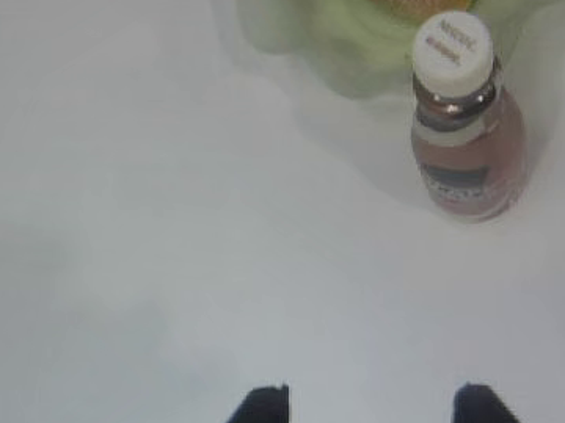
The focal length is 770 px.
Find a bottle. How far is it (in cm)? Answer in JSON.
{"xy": [470, 122], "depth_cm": 33.7}
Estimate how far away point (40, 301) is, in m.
0.502
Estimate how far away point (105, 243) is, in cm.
50.1
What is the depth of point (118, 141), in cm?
51.9
